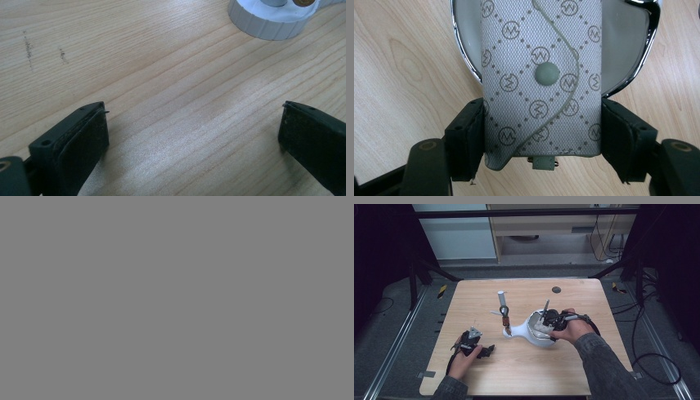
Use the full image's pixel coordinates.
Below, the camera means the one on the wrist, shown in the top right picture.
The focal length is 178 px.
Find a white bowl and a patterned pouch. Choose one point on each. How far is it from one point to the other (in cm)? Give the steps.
White bowl: pixel (466, 49), depth ~ 11.9 cm
Patterned pouch: pixel (542, 77), depth ~ 7.8 cm
Gap across the image ~ 5.3 cm
Depth gap = 11.9 - 7.8 = 4.1 cm
Straight-line distance = sqrt(gap across the image**2 + depth gap**2) = sqrt(5.3**2 + 4.1**2) = 6.7 cm
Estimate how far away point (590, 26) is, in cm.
7.9
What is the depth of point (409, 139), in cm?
18.1
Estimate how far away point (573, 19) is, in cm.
7.8
